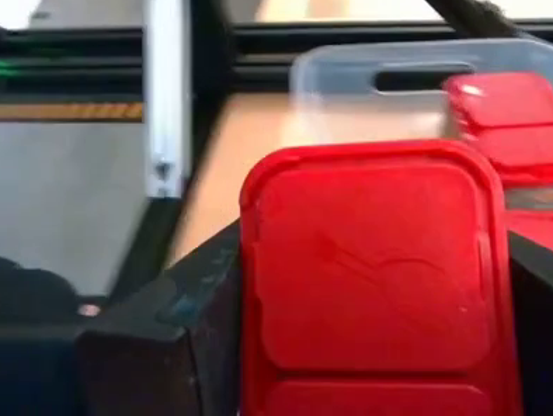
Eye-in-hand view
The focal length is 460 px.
(1) If this photo were flipped left to right, which half would the part of the small red boxy container @ column 376, row 312 appear in, left or right?
Solution: Left
(2) Suppose a toy car drives from the small red boxy container @ column 376, row 312 straight to the photo's right side. Does it have to cross the middle of the photo?
Solution: No
